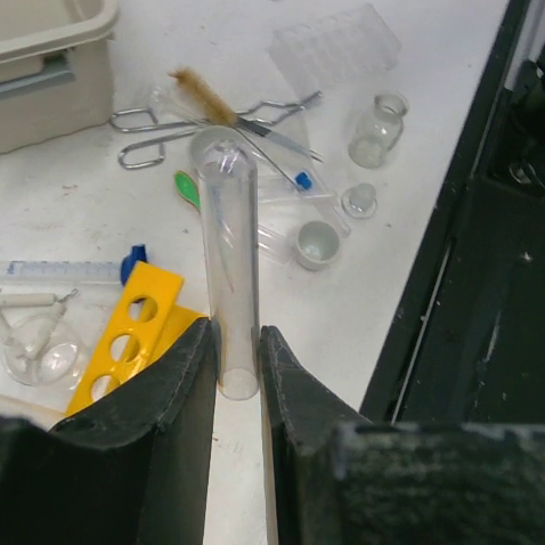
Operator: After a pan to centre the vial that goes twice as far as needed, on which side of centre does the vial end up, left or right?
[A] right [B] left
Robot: [B] left
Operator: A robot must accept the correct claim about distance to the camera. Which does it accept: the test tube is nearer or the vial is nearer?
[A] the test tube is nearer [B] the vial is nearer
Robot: [A] the test tube is nearer
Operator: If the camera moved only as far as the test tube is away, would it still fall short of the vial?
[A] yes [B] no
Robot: [A] yes
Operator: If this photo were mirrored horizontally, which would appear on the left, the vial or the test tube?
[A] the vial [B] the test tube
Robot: [A] the vial
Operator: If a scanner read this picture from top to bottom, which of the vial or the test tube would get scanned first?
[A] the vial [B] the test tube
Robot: [A] the vial
